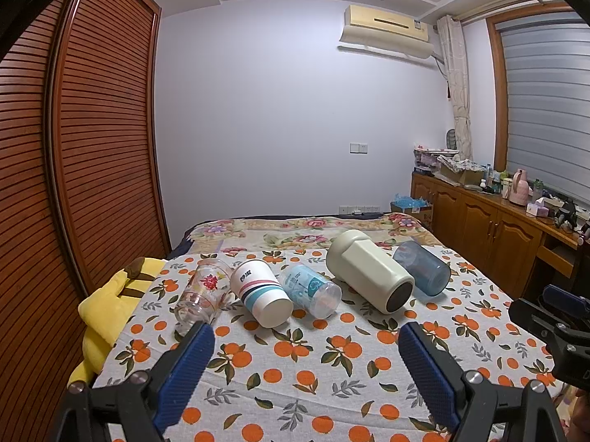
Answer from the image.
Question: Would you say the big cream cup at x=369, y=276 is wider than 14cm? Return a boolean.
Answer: False

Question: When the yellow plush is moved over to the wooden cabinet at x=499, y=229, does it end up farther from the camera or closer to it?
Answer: Farther.

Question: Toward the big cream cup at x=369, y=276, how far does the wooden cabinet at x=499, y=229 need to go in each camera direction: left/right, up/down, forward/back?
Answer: Left by 114.6cm / down by 19.5cm / back by 92.1cm.

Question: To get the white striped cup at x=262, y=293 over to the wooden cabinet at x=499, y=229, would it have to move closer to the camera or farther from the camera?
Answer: Farther.

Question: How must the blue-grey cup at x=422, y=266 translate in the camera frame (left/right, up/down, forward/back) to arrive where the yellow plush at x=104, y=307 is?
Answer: Left by 65.2cm / down by 9.9cm / forward by 3.1cm.

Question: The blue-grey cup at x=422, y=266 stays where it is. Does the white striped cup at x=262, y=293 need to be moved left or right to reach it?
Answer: Right.

